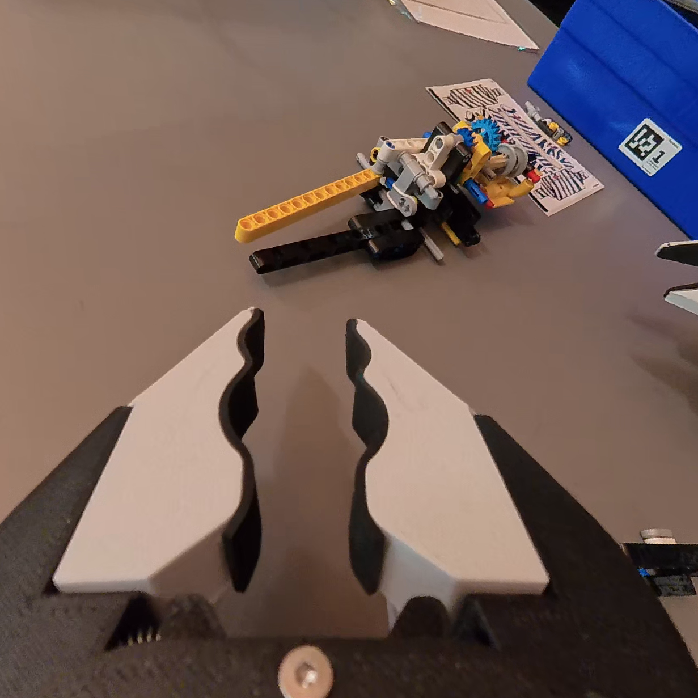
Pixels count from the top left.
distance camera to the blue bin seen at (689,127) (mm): 408
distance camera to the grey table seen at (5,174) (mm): 184
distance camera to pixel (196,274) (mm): 199
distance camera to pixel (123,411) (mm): 90
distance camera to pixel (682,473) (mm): 265
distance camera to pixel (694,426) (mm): 293
